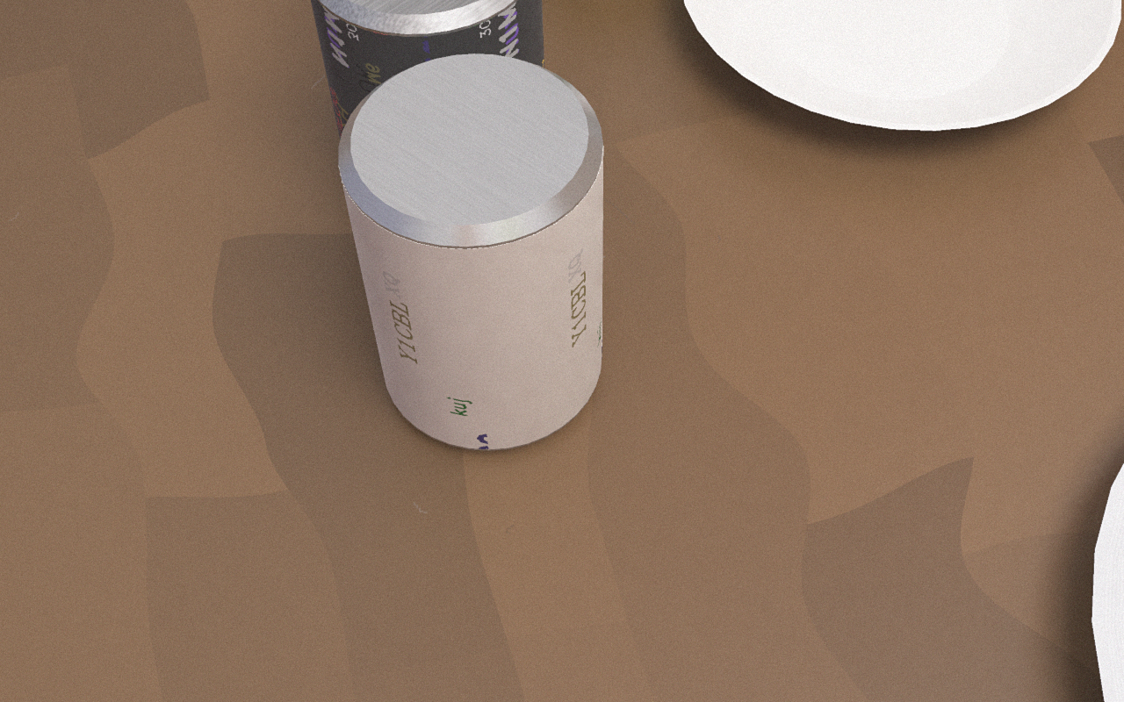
Prompt: Please identify which of the can at pixel column 480, row 246 and pixel column 90, row 251 is nearest the camera.
Response: Of pixel column 90, row 251 and the can at pixel column 480, row 246, the one nearer the lens is the can at pixel column 480, row 246.

Prompt: Need the farther of pixel column 669, row 668 and pixel column 354, row 291 from the camera.
Response: Comparing pixel column 354, row 291 and pixel column 669, row 668, the more distant object is pixel column 354, row 291.

Prompt: What is the distance between the camera and pixel column 146, row 573? In centimetres, please. Round it.
Response: The depth of pixel column 146, row 573 is 43 centimeters.

Prompt: Could you tell me how far apart the can at pixel column 480, row 246 and pixel column 328, row 173 really are? In centimetres, please. Round it.
Response: The segment joining the can at pixel column 480, row 246 and pixel column 328, row 173 has a length of 18 centimeters.

Prompt: pixel column 543, row 347 or pixel column 332, row 231 nearer to camera
Response: Of pixel column 543, row 347 and pixel column 332, row 231, the shallower in depth is pixel column 543, row 347.

Prompt: What is the distance between the camera and pixel column 328, row 173? In centimetres, please. Round it.
Response: The distance from the camera to pixel column 328, row 173 is 53 centimeters.

